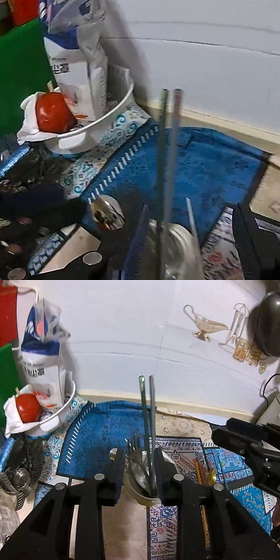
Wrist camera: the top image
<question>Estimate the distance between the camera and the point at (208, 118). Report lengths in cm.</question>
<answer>41.3cm</answer>
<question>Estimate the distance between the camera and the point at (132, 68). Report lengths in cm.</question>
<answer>46.9cm</answer>
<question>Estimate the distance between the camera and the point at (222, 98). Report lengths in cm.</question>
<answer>37.3cm</answer>
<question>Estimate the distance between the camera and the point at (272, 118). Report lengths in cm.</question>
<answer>33.1cm</answer>
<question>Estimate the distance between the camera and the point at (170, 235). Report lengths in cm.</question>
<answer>22.8cm</answer>
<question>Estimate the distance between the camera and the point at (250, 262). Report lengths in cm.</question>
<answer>7.8cm</answer>
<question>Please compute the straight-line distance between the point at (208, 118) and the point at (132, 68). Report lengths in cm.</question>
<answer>17.0cm</answer>
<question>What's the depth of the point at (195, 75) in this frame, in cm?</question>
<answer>38.0cm</answer>
